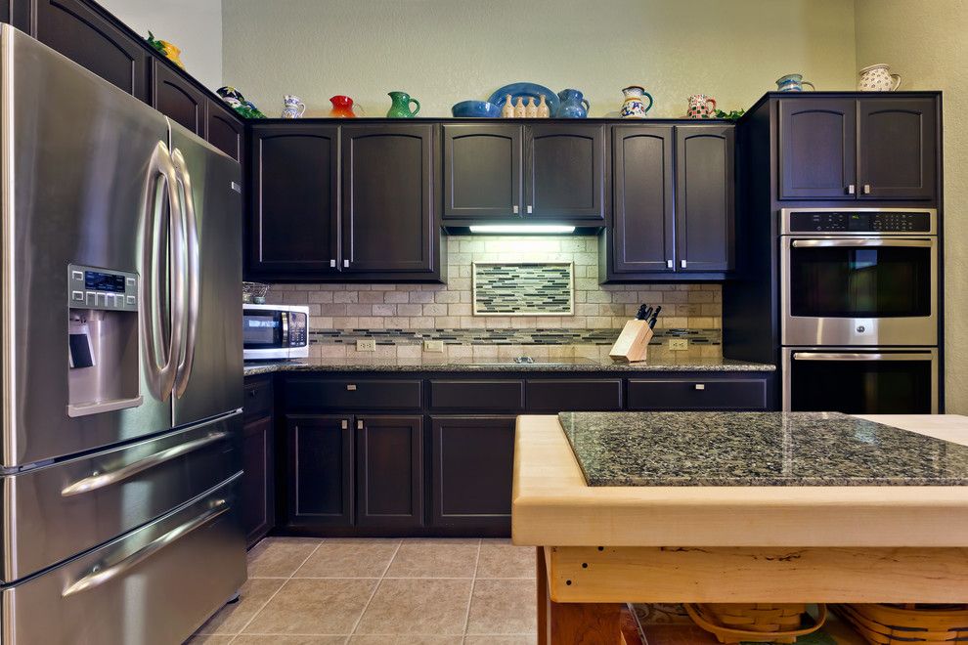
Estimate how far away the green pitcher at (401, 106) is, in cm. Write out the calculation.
Opposite edges: (388, 108), (421, 108)
Actual span ≈ 18.7 cm
Span in the image = 421 - 388 = 33 px
Focal length ≈ 530 px
Depth = focal length * actual span / span in the image = 530 * 18.7 / 33 = 300.3 cm
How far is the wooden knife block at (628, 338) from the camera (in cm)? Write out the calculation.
Opposite edges: (638, 319), (626, 362)
Actual span ≈ 24.5 cm
Span in the image = sqrt((638 - 626)^2 + (362 - 319)^2) = 45 px
Depth = focal length * actual span / span in the image = 530 * 24.5 / 45 = 288.6 cm
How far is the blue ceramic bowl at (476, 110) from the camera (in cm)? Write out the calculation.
Opposite edges: (451, 109), (500, 109)
Actual span ≈ 28.5 cm
Span in the image = 500 - 451 = 49 px
Depth = focal length * actual span / span in the image = 530 * 28.5 / 49 = 308.3 cm
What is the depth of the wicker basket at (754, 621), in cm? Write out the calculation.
Opposite edges: (686, 614), (827, 614)
Actual span ≈ 21.9 cm
Span in the image = 827 - 686 = 141 px
Depth = focal length * actual span / span in the image = 530 * 21.9 / 141 = 82.3 cm
